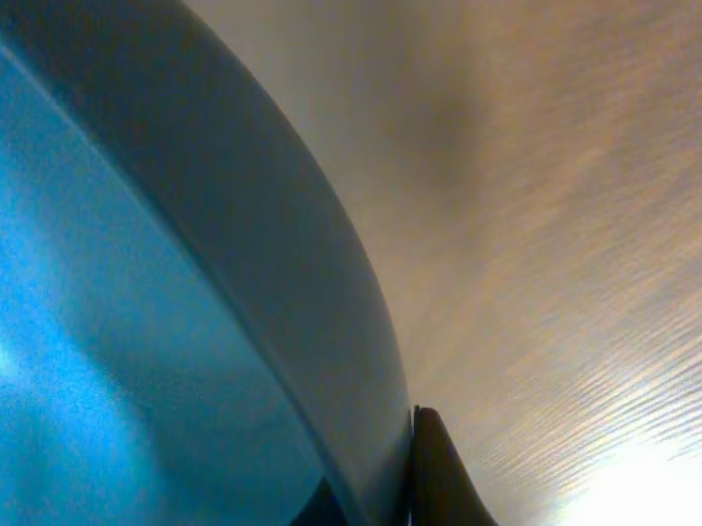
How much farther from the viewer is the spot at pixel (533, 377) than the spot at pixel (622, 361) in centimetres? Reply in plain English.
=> The additional distance from the camera to the spot at pixel (533, 377), beyond the spot at pixel (622, 361), is 3.6 centimeters.
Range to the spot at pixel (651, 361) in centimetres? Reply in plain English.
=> Seen from the camera, the spot at pixel (651, 361) lies at a depth of 16.2 centimeters.
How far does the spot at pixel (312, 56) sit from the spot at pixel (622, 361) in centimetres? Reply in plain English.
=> The spot at pixel (622, 361) and the spot at pixel (312, 56) are 17.5 centimeters apart.
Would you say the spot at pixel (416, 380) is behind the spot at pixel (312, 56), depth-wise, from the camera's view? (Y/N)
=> Y.
